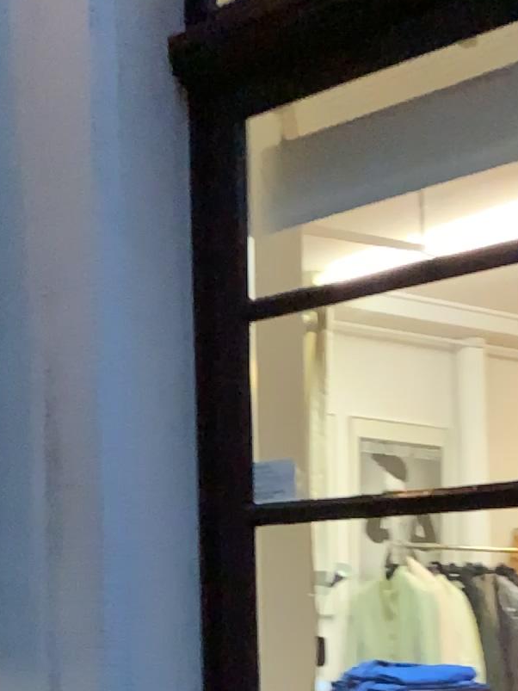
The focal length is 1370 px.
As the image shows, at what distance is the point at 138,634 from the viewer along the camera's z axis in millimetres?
2263

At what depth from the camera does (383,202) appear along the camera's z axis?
7.76 feet

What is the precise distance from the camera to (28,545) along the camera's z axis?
240cm

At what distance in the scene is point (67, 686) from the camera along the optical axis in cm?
230

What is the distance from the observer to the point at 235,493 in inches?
94.5

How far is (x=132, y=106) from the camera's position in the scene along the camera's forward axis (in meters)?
2.46

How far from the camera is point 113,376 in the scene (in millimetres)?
2345
